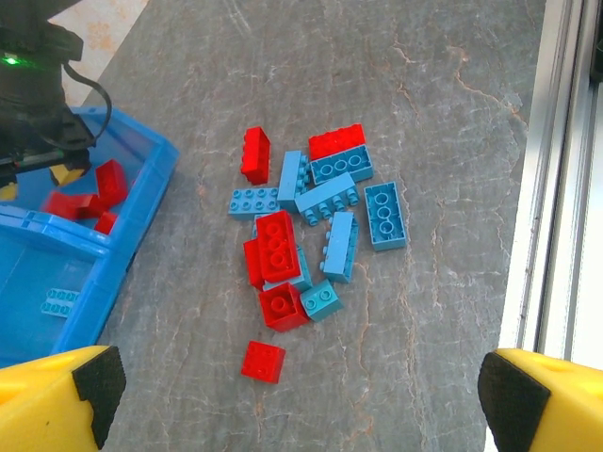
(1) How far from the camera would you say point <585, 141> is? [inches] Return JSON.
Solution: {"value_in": 13.9}
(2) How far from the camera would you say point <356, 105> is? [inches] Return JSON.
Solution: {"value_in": 18.1}
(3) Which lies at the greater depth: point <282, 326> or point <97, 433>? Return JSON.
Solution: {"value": "point <282, 326>"}
